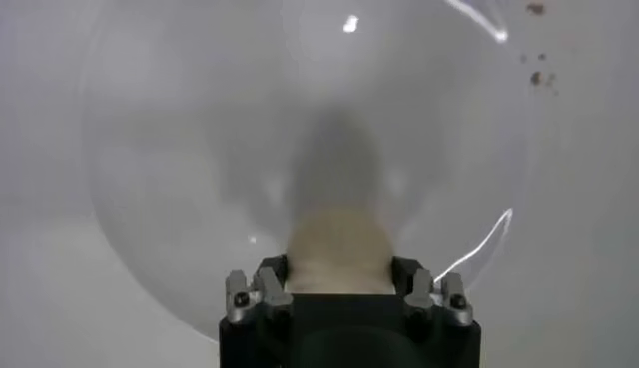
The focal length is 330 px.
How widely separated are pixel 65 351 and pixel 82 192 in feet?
0.387

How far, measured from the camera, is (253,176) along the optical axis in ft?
0.807

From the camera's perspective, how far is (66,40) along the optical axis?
0.764ft

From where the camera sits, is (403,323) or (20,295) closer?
(403,323)

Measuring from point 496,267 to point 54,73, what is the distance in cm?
37.2

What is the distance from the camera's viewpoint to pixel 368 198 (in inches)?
10.07

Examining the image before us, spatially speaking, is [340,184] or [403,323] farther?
[340,184]

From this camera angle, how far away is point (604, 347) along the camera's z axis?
283 mm

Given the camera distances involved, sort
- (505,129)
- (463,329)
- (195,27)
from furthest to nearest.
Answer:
1. (505,129)
2. (195,27)
3. (463,329)

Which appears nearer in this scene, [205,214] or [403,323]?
[403,323]

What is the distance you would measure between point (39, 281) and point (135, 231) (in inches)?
3.11

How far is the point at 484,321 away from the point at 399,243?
0.333 ft

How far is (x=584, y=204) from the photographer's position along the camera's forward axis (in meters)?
0.275

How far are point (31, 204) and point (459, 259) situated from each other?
32.9cm

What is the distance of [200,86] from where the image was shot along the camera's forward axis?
0.238 metres

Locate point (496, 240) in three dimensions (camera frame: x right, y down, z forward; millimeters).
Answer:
(144, 46, 270)

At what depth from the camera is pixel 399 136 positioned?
10.09 inches

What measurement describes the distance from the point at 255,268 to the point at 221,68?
151 mm

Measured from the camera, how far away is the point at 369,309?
152mm

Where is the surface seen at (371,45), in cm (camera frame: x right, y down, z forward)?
(3.7, -10.7, 25.0)

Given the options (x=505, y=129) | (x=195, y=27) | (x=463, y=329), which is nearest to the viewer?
(x=463, y=329)

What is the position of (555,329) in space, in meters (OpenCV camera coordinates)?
(0.200, 0.123, 0.278)

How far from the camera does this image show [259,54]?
0.793 ft
